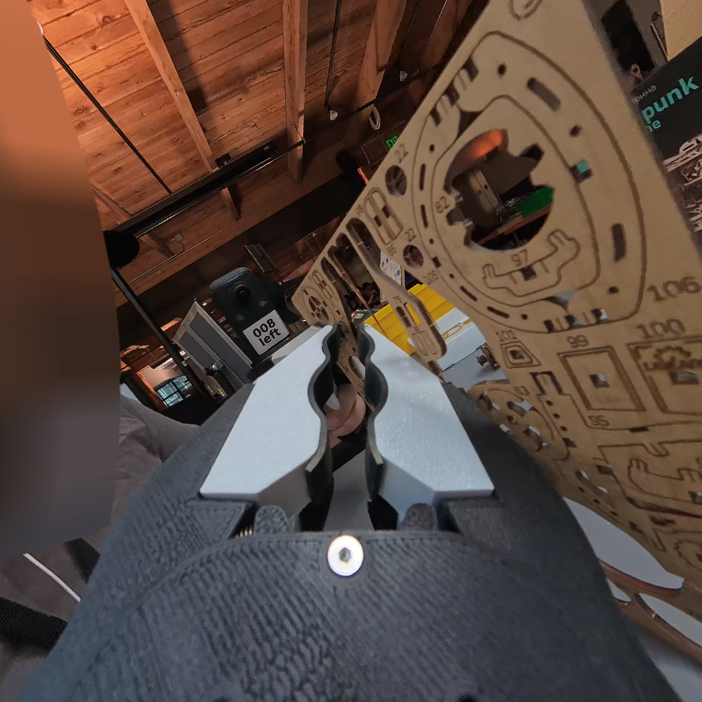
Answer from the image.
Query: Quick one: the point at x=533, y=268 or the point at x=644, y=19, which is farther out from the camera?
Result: The point at x=644, y=19
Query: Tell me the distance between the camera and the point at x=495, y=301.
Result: About 7 cm
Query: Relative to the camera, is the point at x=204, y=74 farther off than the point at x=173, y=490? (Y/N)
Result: Y
